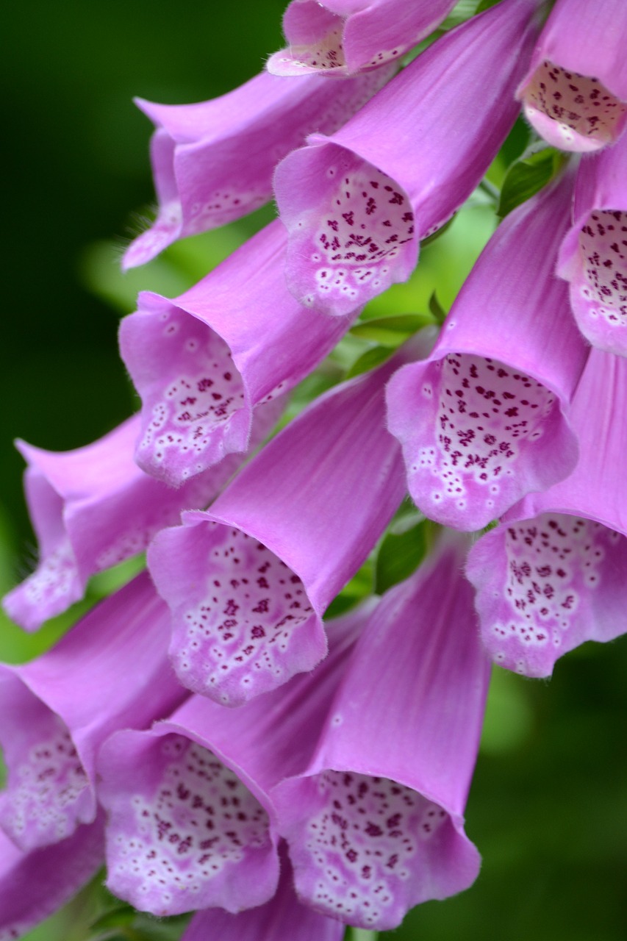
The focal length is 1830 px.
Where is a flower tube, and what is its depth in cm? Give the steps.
Pixel: (394, 759)
Edges: (351, 922), (456, 535)
Size in pixels = √((456 - 351)² + (922 - 535)²) = 401 px
Physical size ≈ 4.6 cm
Depth = focal length × physical size / size in pixels = 1830 × 4.6 / 401 = 21.0 cm
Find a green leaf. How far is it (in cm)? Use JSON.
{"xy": [392, 328], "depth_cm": 22.8}
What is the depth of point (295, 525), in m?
0.208
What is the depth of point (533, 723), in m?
0.297
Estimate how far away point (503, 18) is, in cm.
20.6
